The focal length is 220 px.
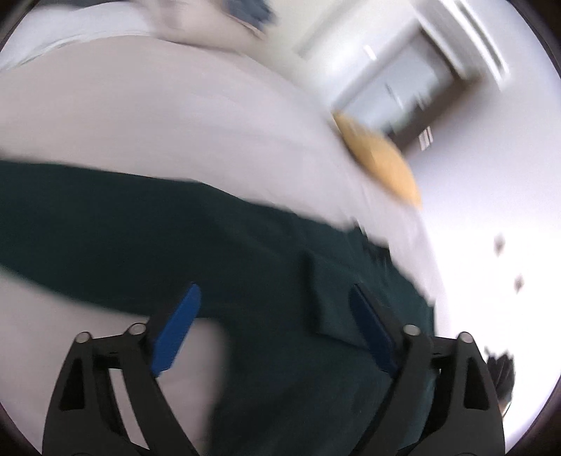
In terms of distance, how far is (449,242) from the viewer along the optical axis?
1416 mm

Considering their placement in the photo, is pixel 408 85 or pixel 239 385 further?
pixel 408 85

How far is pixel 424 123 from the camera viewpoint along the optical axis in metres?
1.926

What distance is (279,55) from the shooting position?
153.3 cm

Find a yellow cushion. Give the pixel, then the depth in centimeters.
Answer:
(379, 158), 70.8 centimeters

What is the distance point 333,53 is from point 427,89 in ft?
8.241

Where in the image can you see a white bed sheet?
[147,116]

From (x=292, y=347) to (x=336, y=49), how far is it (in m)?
2.146

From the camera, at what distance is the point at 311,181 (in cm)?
44.3

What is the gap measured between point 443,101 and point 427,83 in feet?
4.109

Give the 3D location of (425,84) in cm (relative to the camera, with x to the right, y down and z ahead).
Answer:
(254.6, -242.7, 245.5)

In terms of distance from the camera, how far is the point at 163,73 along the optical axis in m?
0.301

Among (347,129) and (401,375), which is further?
(347,129)

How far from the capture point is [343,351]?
0.219 meters

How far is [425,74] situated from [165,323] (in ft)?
13.947

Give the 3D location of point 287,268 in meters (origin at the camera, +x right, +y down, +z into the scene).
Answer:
(0.013, 0.047, 0.242)

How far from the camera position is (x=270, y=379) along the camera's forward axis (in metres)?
0.160

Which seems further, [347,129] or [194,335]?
[347,129]

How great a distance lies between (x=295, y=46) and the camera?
144.7 centimetres

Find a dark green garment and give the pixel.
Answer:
[217,253]
